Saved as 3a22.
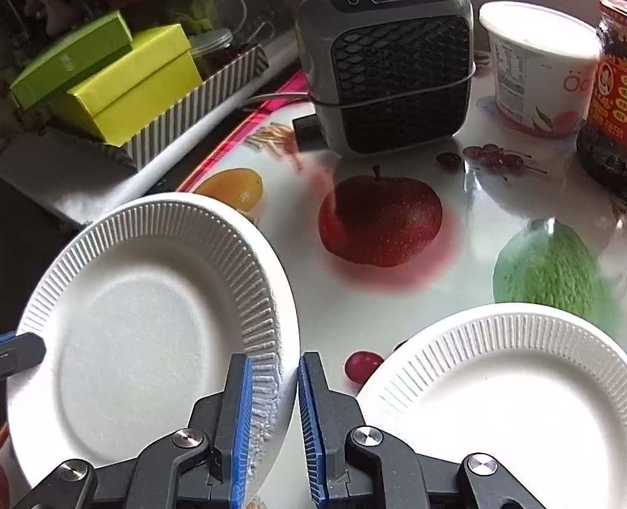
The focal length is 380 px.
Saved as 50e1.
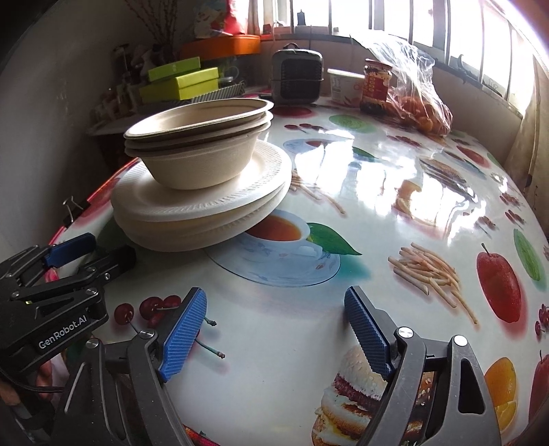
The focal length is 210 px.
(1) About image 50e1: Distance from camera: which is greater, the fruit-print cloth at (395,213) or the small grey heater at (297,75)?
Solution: the small grey heater
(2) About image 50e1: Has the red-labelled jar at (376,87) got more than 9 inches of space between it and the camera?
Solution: yes
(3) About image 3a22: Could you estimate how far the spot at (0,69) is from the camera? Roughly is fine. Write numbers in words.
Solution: twenty-four inches
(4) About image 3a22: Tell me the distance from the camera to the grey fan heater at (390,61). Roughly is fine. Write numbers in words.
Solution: eight inches
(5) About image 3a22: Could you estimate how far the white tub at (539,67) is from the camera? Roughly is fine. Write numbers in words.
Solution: nine inches
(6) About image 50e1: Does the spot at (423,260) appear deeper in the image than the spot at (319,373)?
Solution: yes
